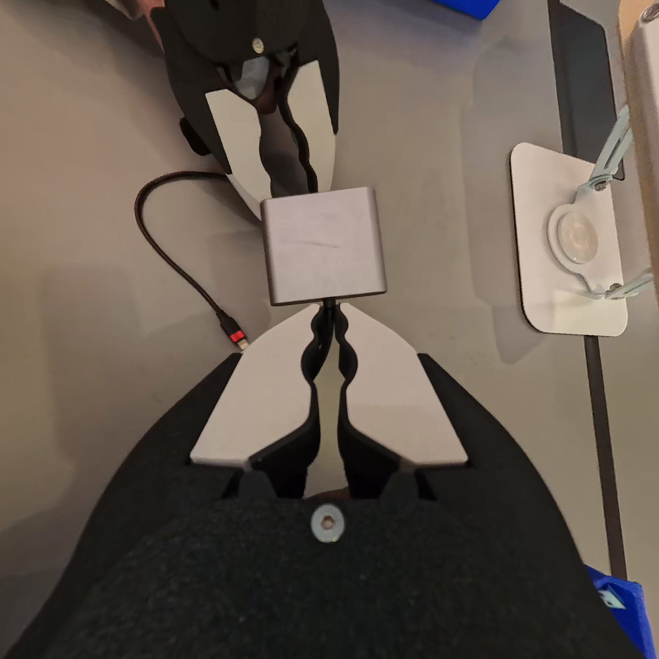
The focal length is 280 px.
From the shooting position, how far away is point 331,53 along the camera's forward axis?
170 millimetres

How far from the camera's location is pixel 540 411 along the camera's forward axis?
292mm

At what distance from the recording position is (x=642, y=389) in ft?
1.126

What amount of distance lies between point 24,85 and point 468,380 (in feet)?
1.355

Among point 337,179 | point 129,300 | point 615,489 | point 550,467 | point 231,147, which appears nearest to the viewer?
point 231,147

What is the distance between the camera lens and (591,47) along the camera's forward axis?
407 mm

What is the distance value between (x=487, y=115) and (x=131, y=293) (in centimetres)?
41.4

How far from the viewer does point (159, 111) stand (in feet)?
0.716

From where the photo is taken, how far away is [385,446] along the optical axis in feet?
0.216

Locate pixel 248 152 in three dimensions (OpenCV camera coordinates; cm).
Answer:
(-5.2, -11.2, 17.8)

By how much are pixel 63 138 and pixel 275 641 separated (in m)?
0.296

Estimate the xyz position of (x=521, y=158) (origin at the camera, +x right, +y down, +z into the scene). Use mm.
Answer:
(225, -201, 328)

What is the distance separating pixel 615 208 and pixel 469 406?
49.0cm

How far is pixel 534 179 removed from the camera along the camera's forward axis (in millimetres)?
330

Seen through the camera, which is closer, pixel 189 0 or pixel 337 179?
pixel 189 0

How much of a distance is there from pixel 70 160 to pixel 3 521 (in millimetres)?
231

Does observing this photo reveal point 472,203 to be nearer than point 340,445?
No

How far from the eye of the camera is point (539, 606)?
0.132 feet

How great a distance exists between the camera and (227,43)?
14.4 cm

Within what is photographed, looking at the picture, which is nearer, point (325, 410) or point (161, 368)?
point (161, 368)

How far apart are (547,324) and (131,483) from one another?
1.228ft

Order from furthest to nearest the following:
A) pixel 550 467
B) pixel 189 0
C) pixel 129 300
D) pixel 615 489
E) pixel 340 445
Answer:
1. pixel 615 489
2. pixel 550 467
3. pixel 129 300
4. pixel 189 0
5. pixel 340 445

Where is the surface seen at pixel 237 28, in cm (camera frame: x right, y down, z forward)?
(-4.7, -15.3, 14.3)
